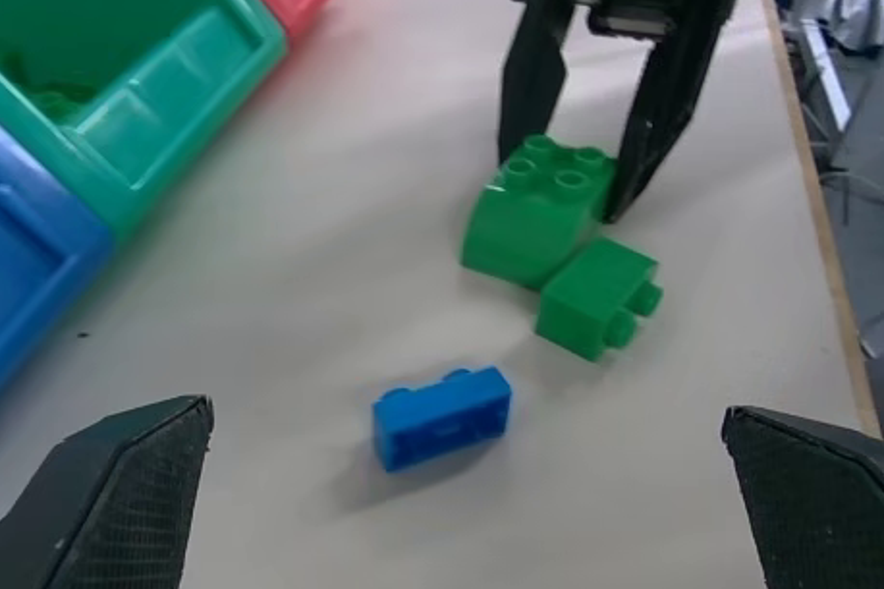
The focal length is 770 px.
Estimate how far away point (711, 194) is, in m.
0.25
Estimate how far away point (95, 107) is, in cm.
20.0
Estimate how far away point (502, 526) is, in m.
0.17
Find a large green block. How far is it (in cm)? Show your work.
Location: (539, 211)
Endpoints: (482, 192), (595, 228)
Span in the image = sqrt((595 - 482)^2 + (228 - 192)^2) = 119 px
True span: about 3.5 cm
Depth = focal length * true span / span in the image = 770 * 3.5 / 119 = 22.6 cm
